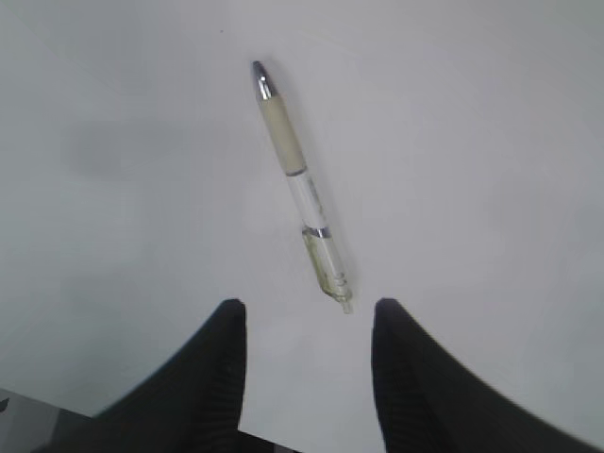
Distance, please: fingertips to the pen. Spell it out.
One hundred twenty-one millimetres.

